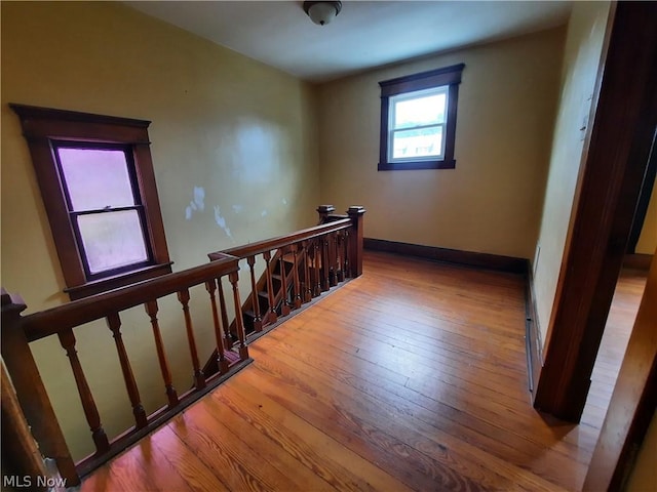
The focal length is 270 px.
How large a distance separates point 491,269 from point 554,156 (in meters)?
1.37

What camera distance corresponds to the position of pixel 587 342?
3.72 feet

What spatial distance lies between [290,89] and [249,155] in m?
1.21

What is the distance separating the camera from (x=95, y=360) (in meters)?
2.27

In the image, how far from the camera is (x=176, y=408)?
4.59 ft

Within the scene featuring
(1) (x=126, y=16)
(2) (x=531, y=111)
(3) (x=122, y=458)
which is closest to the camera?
(3) (x=122, y=458)

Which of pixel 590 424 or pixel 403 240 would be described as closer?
pixel 590 424

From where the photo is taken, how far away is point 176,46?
2518 millimetres

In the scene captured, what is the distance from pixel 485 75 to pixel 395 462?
3.59 m

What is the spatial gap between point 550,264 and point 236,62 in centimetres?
352

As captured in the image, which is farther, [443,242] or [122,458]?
[443,242]

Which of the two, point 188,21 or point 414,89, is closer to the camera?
point 188,21

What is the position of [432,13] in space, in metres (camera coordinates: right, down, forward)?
(0.89, -1.99, 2.33)

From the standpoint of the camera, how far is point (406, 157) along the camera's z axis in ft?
11.9

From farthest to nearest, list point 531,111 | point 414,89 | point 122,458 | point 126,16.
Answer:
point 414,89 → point 531,111 → point 126,16 → point 122,458

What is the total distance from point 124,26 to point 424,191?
11.0ft

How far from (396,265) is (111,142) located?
3108mm

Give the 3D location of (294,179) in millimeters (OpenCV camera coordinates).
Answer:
(-513, -988, 4059)

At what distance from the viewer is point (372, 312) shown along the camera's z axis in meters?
2.33

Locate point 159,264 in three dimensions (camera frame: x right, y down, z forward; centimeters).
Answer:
(-160, 18, 258)

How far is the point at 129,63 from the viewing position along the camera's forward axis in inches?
88.4

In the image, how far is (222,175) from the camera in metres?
3.05

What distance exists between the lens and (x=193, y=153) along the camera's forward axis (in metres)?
2.77
